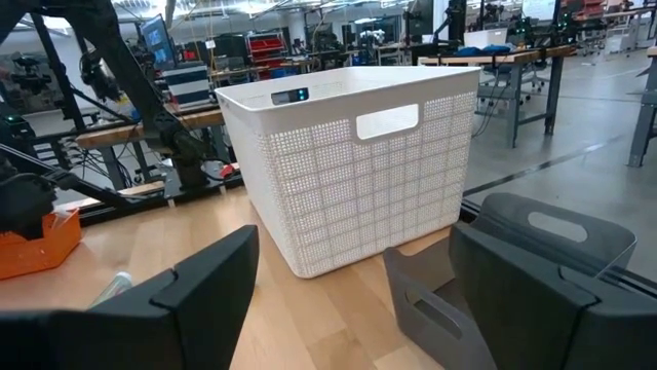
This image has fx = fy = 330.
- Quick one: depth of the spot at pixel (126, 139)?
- Somewhere near 66.6 in.
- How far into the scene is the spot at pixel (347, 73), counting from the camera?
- The depth is 27.6 in.
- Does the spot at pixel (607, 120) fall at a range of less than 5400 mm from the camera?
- Yes.
